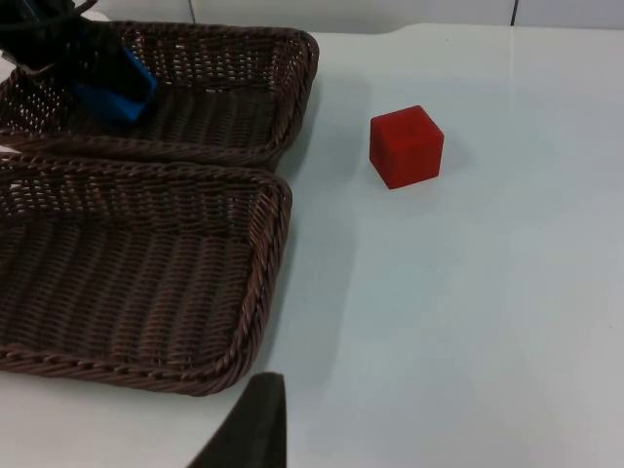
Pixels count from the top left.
* **the red cube width (real):** 7.2 centimeters
* **the red cube z-depth:** 50.9 centimeters
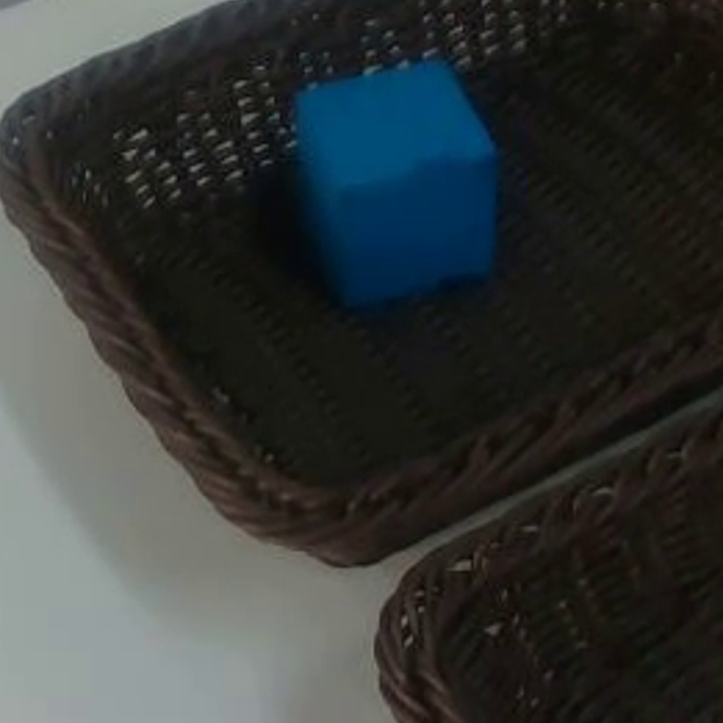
* **the blue cube width (real):** 6.1 centimeters
* **the blue cube z-depth:** 50.3 centimeters
